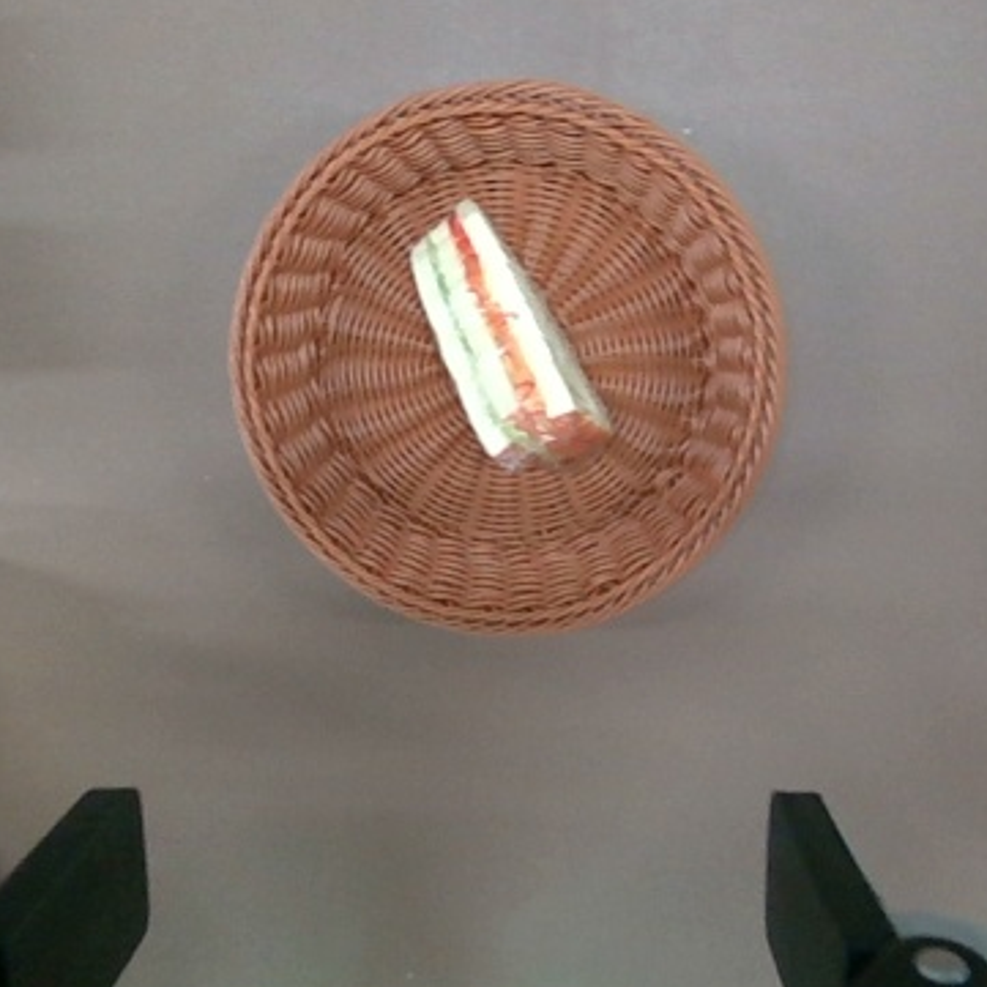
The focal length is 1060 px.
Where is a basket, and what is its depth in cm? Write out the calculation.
Pixel: (641, 255)
Edges: (231, 356), (780, 356)
Size in the image = 780 - 231 = 549 px
Real size: about 29.0 cm
Depth = focal length * real size / size in the image = 1060 * 29.0 / 549 = 56.0 cm
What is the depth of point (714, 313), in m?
0.577
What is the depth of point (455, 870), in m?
0.684
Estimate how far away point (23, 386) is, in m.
0.626
